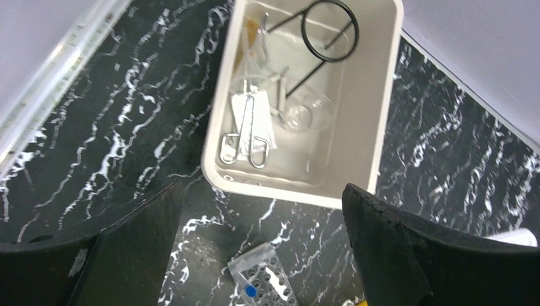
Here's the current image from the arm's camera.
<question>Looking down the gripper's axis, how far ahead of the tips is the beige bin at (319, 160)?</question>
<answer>About 203 millimetres.</answer>
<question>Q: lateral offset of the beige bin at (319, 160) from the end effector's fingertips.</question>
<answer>It's 93 millimetres to the right.</answer>
